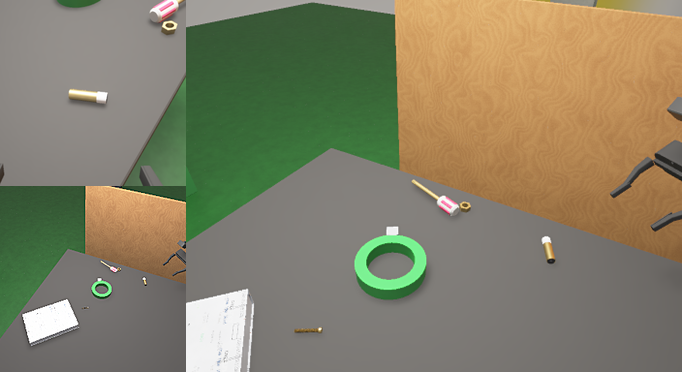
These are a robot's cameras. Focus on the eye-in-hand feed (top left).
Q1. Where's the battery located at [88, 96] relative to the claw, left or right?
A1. right

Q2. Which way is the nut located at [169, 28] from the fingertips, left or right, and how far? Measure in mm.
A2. right 146 mm

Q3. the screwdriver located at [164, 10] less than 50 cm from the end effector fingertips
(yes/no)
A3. yes

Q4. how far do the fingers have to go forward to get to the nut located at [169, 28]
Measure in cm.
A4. 21.3 cm

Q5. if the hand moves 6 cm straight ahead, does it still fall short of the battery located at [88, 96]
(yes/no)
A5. yes

